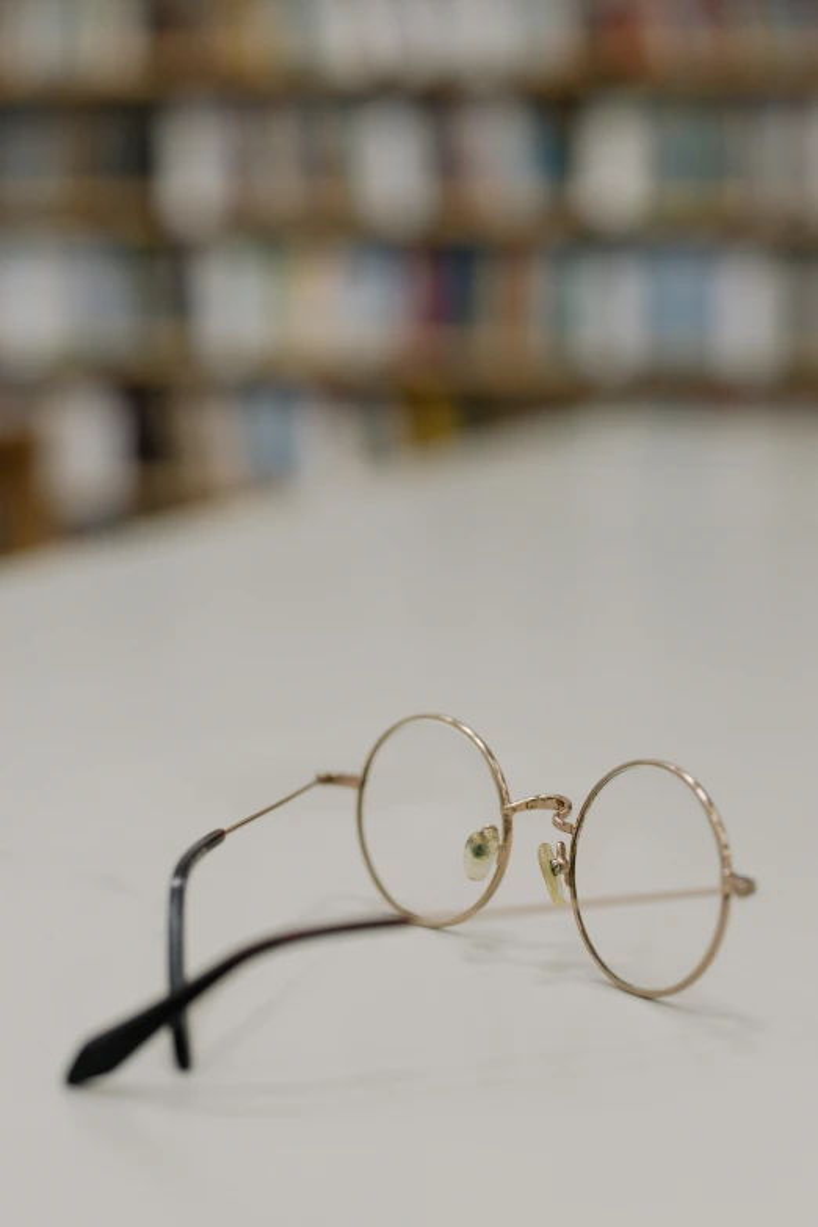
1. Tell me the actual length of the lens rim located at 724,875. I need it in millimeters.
46 mm
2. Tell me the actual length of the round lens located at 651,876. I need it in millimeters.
47 mm
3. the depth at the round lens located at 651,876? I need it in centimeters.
44.1 cm
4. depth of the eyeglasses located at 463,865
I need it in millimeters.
425 mm
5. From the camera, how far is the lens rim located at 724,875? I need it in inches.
15.3 in
